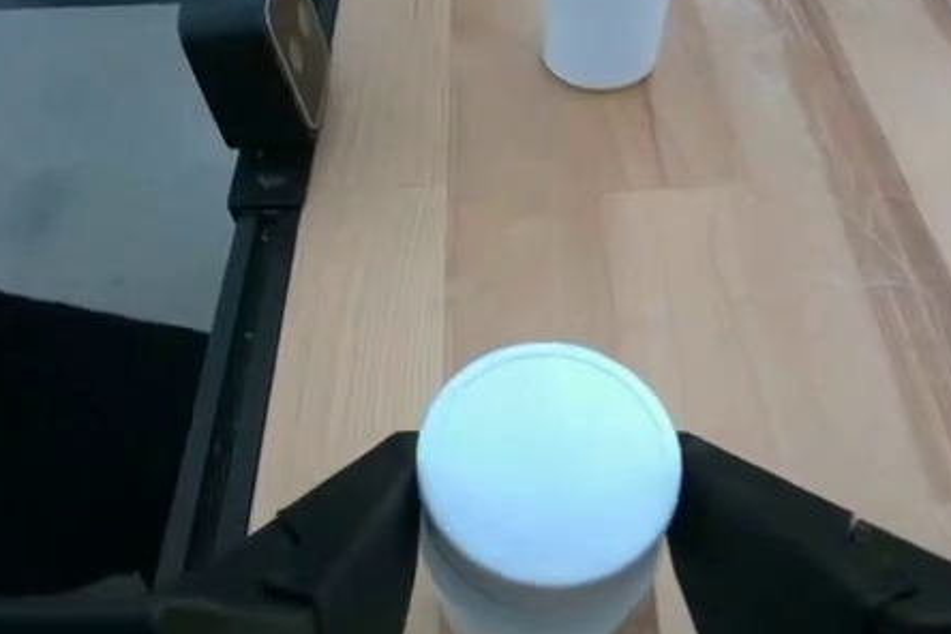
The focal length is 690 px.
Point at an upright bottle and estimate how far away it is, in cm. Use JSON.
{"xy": [547, 485], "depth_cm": 9.1}
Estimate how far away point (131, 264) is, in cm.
126.7
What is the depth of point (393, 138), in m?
0.226
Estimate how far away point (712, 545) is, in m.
0.086
